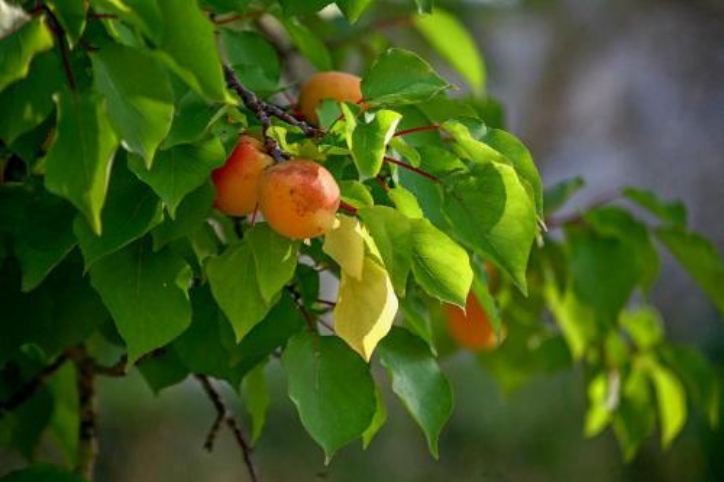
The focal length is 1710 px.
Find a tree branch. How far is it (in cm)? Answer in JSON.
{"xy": [267, 115], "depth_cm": 88.1}
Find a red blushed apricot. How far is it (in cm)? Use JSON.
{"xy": [299, 199], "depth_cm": 80.8}
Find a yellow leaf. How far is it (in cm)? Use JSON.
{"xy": [365, 309], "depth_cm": 84.8}
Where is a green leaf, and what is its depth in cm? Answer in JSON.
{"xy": [81, 154], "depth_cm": 75.6}
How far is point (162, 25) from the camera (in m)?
0.79
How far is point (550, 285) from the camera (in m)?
1.32
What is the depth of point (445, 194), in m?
0.88
